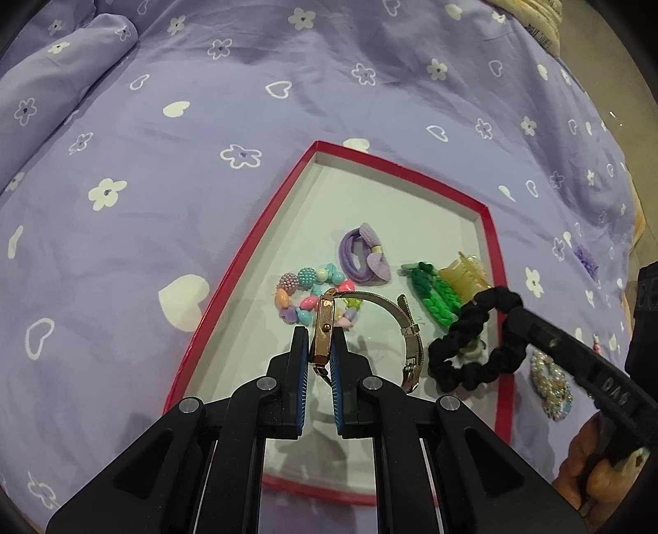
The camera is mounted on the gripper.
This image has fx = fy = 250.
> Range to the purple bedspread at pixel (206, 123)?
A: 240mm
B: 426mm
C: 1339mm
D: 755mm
A
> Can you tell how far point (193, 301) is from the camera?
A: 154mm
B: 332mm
A
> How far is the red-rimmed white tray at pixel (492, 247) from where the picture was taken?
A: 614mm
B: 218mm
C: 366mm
B
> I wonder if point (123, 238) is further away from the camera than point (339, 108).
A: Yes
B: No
B
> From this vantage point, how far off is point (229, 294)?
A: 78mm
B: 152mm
B
